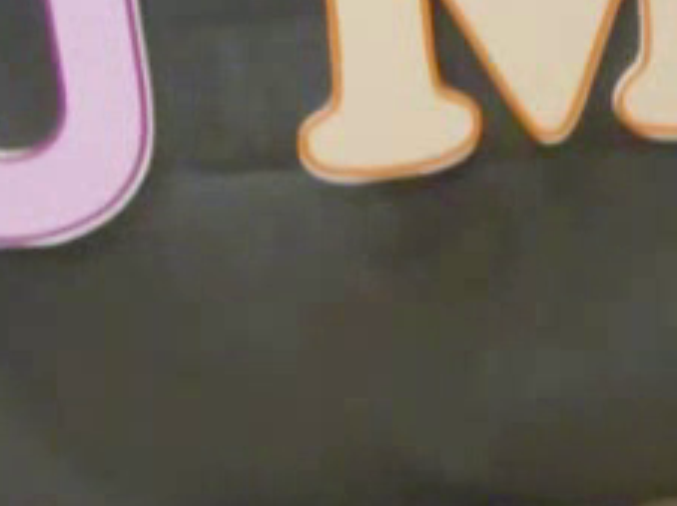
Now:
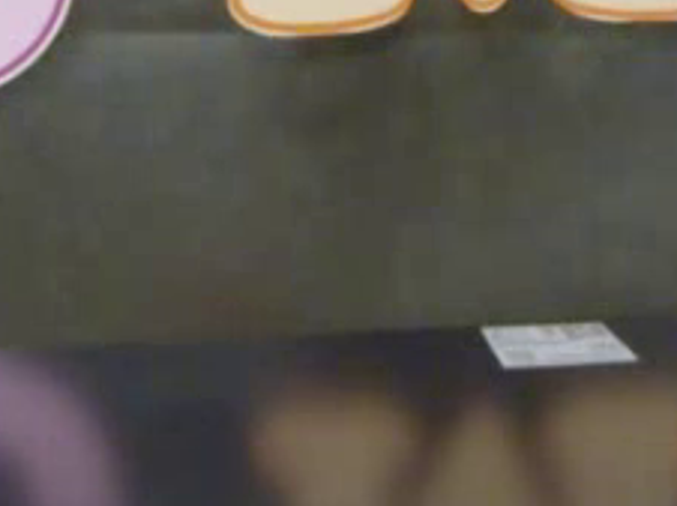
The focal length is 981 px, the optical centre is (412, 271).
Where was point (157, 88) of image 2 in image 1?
[244, 224]
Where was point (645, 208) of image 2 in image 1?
out of view
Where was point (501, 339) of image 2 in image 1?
out of view
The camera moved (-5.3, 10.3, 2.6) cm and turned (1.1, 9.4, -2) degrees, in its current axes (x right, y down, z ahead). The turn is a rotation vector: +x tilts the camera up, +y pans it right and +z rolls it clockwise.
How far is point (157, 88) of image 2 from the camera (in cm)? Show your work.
Same point in image 1: (244, 224)
Lens distortion: too large to triangulate
Depth by eye ~ 59.0 cm
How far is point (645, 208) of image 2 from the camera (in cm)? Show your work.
Same point in image 1: out of view, so can't triangulate
Depth by eye ~ 65.6 cm
